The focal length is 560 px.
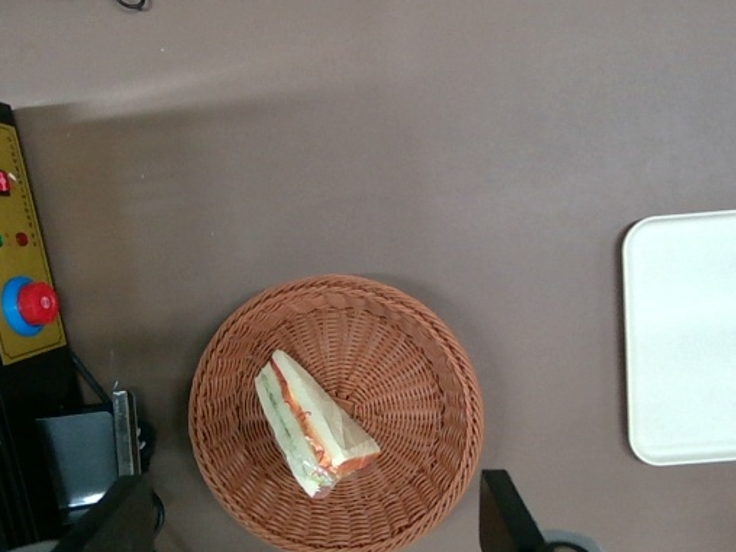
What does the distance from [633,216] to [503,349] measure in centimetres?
19.2

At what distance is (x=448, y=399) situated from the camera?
57.3 centimetres

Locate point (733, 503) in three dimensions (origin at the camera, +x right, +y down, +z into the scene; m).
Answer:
(0.398, 0.247, 0.585)

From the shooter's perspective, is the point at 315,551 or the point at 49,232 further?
the point at 49,232

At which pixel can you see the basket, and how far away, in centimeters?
[422,373], 58.3 centimeters

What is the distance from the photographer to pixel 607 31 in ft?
1.82

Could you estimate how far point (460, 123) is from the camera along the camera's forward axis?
1.876 ft

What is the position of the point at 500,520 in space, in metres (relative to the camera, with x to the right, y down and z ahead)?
(0.029, 0.054, 0.120)

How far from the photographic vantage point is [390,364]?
1.917ft

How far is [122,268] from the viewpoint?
1.999 ft

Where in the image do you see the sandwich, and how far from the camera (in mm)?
(310, 425), 510 mm

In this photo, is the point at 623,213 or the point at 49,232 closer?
the point at 623,213

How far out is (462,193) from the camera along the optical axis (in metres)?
0.58

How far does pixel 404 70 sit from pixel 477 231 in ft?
0.58

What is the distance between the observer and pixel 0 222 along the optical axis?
1.758 ft

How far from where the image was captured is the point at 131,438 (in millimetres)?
546

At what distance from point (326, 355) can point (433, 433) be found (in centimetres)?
14.0

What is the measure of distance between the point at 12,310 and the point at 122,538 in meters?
0.49
